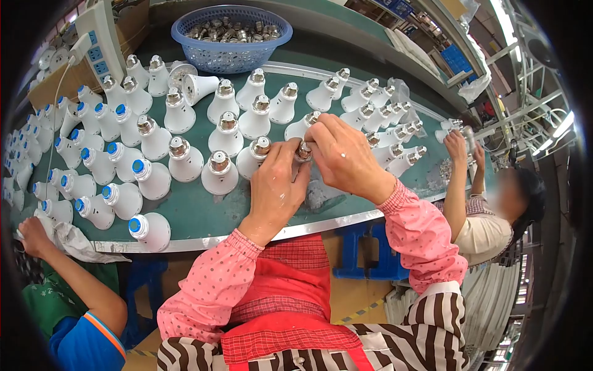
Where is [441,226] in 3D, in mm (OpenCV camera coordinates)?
(251, 64, 241)

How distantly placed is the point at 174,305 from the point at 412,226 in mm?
398

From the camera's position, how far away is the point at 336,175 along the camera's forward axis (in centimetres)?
24.3

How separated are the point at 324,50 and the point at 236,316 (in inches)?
31.31

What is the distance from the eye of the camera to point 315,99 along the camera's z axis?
410 mm

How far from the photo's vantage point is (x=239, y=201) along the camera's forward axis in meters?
0.32

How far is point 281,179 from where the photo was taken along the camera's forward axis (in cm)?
24.5

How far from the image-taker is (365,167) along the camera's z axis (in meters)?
0.23

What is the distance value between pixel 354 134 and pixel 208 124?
0.27 m

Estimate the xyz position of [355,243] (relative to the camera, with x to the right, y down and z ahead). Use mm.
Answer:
(364, 318, 1027)

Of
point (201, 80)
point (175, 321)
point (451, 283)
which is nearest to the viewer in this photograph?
point (175, 321)

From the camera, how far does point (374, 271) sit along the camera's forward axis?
869 mm

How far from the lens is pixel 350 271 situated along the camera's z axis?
102.2 cm

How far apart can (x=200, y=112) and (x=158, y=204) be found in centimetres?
19.3

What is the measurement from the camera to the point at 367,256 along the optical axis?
1.29m

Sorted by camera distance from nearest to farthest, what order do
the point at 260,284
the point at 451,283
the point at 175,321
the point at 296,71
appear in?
the point at 175,321
the point at 451,283
the point at 260,284
the point at 296,71

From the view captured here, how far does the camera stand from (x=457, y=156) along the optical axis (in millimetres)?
396

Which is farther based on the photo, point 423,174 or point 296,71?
point 423,174

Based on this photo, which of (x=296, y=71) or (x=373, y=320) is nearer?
(x=296, y=71)

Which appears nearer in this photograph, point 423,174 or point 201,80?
point 201,80

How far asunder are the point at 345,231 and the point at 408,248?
880 mm

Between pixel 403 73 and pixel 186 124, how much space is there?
3.409ft

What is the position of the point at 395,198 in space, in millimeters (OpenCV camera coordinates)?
(144, 13, 237)
